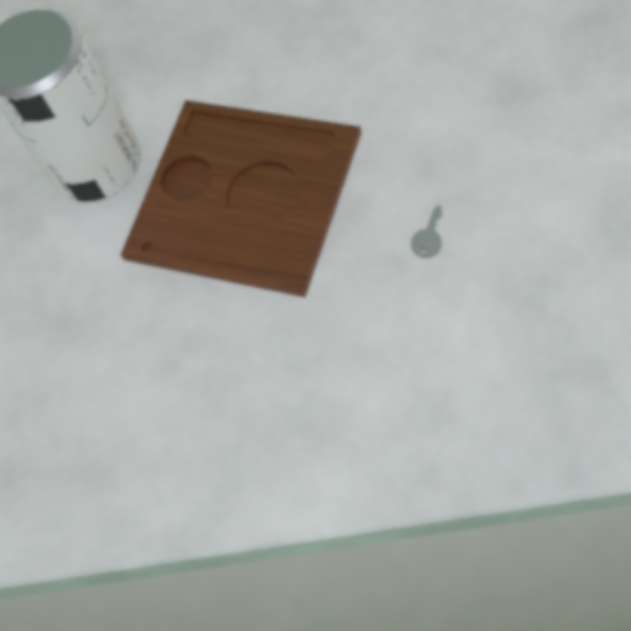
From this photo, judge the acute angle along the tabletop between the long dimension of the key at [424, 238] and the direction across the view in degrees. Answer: 78
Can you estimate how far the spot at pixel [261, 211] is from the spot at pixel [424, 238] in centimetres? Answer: 11
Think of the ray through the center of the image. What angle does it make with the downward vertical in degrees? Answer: 28
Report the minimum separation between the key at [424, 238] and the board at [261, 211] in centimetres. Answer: 5
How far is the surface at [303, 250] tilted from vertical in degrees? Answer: 90
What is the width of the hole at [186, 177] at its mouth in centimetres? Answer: 4
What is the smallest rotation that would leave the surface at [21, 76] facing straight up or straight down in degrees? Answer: 0
